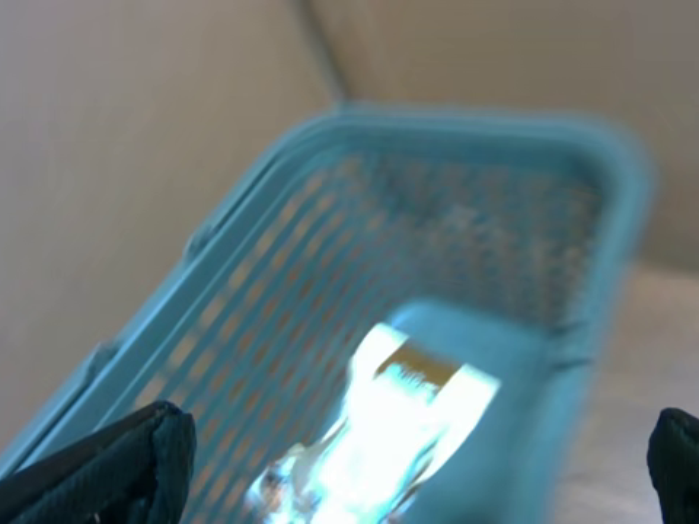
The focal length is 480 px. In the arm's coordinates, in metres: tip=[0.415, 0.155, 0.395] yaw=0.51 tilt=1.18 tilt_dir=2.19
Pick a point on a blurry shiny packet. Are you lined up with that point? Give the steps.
Blurry shiny packet: at (388, 401)
Going straight down, the gripper lands: below the image
Gap right in the image ≈ -0.115 m
Gap up in the image ≈ 0.162 m
Image right, in the arm's axes = (cos(yaw), sin(yaw)) = (cos(0.51), sin(0.51)) = (0.873, 0.488)
Image up, in the arm's axes = (-sin(yaw), cos(yaw)) = (-0.488, 0.873)
Move = gap right · image right + gap up · image up = -0.115 · (0.873, 0.488) + 0.162 · (-0.488, 0.873) = (-0.179, 0.085) m
Goal = tip + move = (0.415, 0.155) + (-0.179, 0.085) = (0.236, 0.240) m
Distance to move = √((-0.179)² + 0.085²) = 0.198 m
Lined up (within 0.02 m)? 0.198 ≥ 0.02, so no
